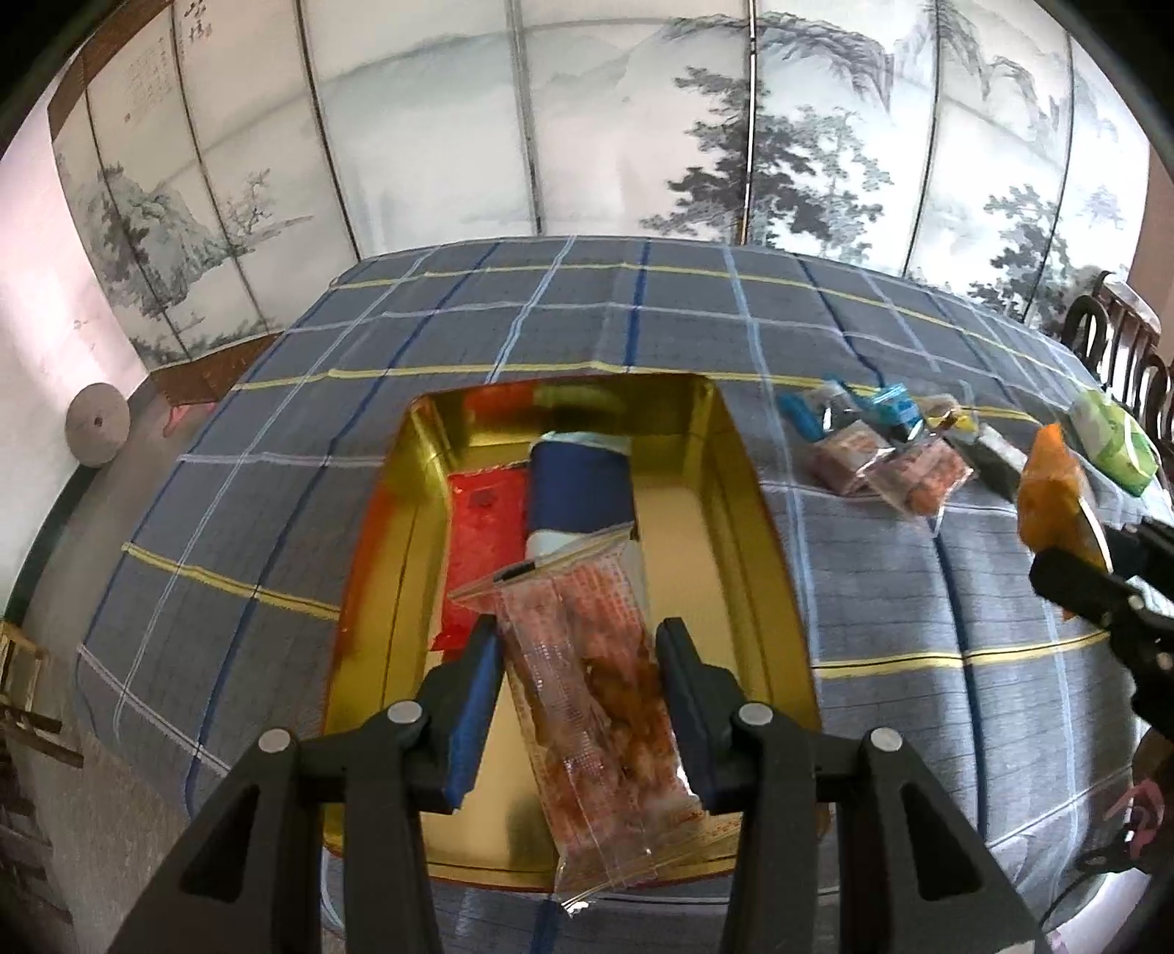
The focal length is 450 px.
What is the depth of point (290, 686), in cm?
18.8
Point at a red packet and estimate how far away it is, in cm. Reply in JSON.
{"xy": [483, 543], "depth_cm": 21.8}
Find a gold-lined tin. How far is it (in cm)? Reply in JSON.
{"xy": [763, 528], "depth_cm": 17.9}
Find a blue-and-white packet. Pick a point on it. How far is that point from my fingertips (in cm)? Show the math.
Where the fingertips would meet: pixel (578, 624), depth ≈ 13.1 cm
Blue-and-white packet: pixel (580, 491), depth ≈ 22.4 cm
Forward = object depth - fingertip depth = 22.4 - 13.1 = 9.3 cm
Right of the fingertips ≈ 0.1 cm
Down from the fingertips ≈ -4.3 cm
Total distance = √(forward² + right² + down²) = √(9.3² + 0.1² + (-4.3)²) = 10.2 cm
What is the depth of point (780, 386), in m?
0.31
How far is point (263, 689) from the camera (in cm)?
18.6
